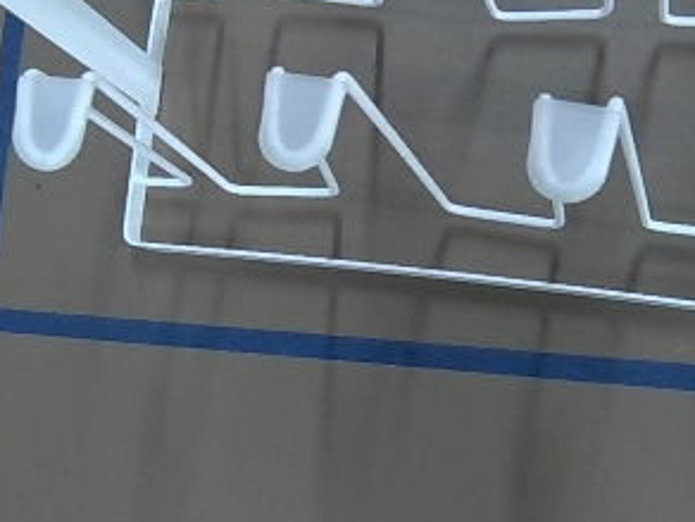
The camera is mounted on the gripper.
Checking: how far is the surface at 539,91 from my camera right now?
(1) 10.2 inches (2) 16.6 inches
2
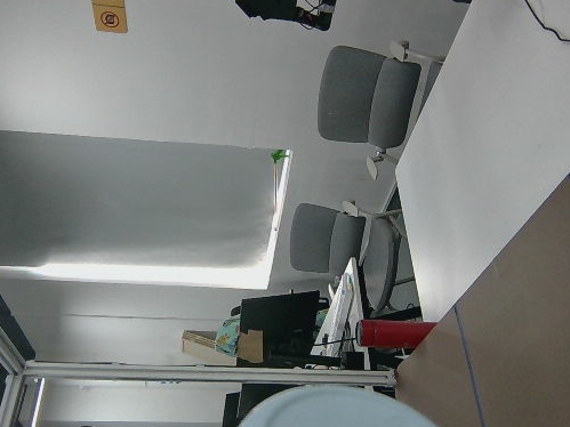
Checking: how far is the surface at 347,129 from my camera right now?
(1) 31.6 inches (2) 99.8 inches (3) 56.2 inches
2
